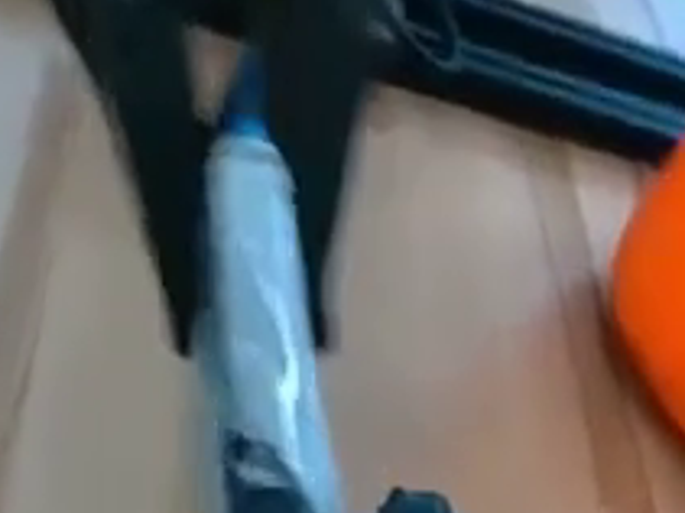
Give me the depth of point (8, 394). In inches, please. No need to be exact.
Around 12 inches.
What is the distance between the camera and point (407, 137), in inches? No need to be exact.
It's 18 inches away.
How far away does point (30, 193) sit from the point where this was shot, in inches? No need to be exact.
Estimated at 14 inches.
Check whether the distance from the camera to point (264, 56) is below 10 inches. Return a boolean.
true
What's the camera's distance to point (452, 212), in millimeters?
Around 441 millimeters.
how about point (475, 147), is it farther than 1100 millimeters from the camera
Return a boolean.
false
